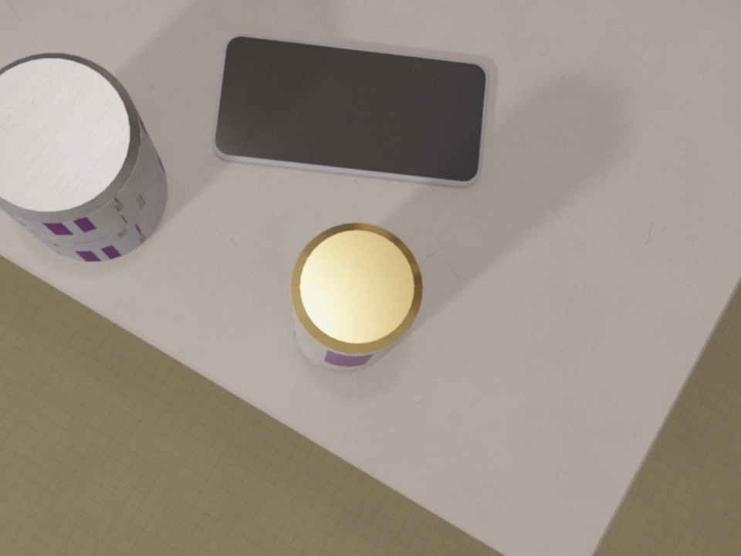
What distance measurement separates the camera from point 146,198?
523 millimetres

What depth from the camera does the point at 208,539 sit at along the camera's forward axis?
1.181 metres

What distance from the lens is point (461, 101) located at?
592 mm

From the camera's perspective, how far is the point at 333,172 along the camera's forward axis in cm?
58.5

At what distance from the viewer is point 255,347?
574 mm

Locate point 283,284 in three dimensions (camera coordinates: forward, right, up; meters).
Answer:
(0.580, -0.045, -0.003)

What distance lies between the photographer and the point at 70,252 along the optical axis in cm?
54.7

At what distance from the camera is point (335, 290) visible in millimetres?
446

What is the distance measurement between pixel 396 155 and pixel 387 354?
103 mm

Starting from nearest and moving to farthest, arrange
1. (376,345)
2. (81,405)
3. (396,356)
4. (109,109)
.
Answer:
(376,345), (109,109), (396,356), (81,405)

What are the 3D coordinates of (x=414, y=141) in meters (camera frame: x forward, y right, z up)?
(0.587, 0.023, 0.071)

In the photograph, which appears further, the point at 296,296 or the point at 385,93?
the point at 385,93

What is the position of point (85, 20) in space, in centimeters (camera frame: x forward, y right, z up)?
(59.3, -15.0, 13.5)

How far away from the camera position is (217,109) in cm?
58.3

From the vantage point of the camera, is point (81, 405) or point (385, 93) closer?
point (385, 93)

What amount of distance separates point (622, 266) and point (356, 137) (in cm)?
15.5

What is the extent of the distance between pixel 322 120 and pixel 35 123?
16.3 cm

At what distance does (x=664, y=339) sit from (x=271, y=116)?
0.236 meters

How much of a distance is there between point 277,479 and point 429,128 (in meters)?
0.685

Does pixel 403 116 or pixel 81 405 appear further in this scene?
pixel 81 405

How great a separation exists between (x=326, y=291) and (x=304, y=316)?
0.013m

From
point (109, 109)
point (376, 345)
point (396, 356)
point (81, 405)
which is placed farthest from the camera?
point (81, 405)

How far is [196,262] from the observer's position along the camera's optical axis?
1.897 ft
